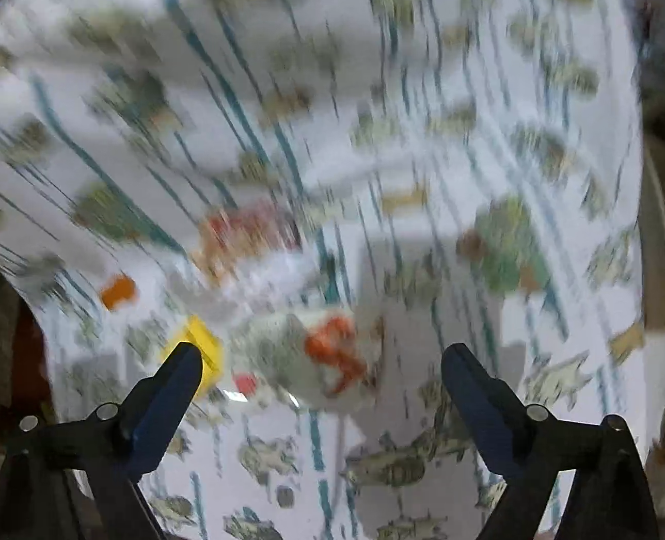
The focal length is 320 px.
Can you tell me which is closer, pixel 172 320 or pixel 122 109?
pixel 122 109

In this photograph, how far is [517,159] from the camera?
0.210 meters

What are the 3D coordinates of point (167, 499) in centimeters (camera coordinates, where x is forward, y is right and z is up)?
(18.7, -13.5, -19.5)

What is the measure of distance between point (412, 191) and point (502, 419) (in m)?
0.191

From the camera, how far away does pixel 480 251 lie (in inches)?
7.95

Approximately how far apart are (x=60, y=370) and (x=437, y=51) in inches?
19.08

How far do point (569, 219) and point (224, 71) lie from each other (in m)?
0.252

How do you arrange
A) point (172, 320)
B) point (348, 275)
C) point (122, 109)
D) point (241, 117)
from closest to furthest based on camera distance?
point (122, 109) → point (241, 117) → point (348, 275) → point (172, 320)

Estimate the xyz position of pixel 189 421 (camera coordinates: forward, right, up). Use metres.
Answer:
(0.209, -0.109, -0.119)

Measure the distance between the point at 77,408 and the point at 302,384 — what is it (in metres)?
0.271

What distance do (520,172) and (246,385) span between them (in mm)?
260

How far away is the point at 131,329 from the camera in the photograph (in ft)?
0.831

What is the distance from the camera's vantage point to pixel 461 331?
0.618ft

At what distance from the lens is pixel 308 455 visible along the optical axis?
0.597 ft

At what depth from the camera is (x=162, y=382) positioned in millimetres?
79

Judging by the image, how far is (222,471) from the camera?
0.189 metres

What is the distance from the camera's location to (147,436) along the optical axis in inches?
2.53

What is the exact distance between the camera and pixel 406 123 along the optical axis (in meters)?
0.220

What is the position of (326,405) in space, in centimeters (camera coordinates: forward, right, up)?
(19.2, -0.4, -8.8)

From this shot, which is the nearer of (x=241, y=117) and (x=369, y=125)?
(x=241, y=117)

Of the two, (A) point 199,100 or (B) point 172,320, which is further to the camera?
(B) point 172,320

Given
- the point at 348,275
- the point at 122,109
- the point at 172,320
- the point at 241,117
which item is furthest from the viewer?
the point at 172,320

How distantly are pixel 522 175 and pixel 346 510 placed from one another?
0.884 feet
